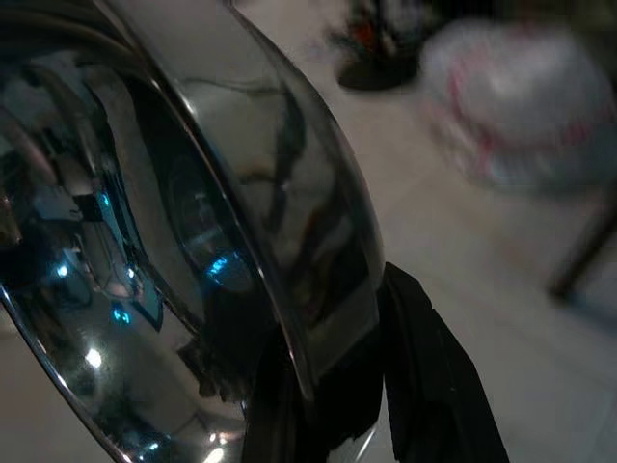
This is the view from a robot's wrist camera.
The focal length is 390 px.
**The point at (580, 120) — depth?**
876 millimeters

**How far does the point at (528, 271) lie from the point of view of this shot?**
816 millimeters

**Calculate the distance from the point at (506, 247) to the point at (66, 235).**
872 millimeters

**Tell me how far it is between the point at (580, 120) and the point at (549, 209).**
208 millimeters

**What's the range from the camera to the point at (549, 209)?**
902 millimeters

